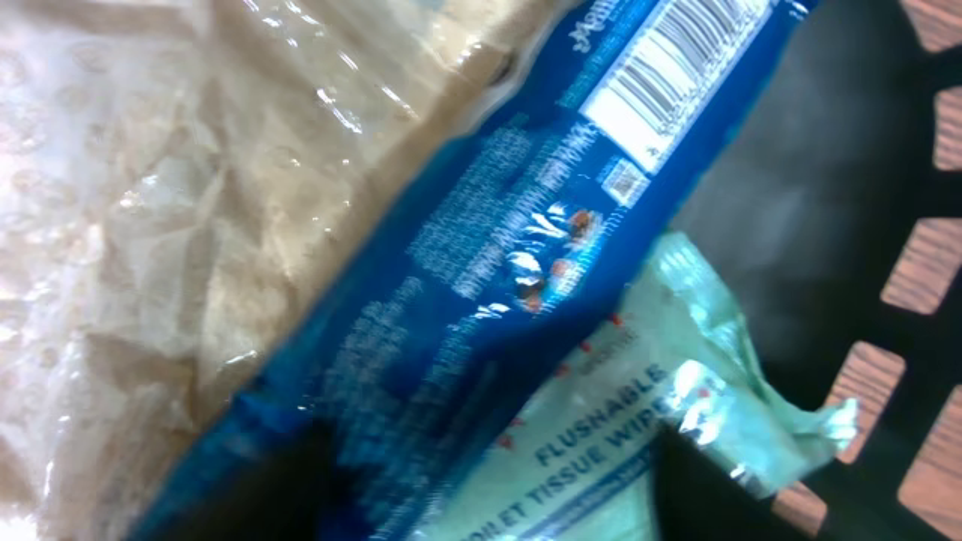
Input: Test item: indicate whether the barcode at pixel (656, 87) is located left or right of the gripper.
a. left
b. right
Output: b
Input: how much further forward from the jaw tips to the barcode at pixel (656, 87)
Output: 1.7 centimetres
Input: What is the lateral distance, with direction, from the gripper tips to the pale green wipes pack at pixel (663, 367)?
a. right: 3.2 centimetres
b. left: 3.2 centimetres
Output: a
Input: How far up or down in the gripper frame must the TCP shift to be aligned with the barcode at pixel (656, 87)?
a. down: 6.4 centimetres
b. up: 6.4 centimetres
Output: b
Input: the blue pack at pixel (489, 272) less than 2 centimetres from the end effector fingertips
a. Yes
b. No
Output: b
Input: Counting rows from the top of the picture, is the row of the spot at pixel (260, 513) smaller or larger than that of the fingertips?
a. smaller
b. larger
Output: b
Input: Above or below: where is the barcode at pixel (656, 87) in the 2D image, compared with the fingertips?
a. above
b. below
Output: a
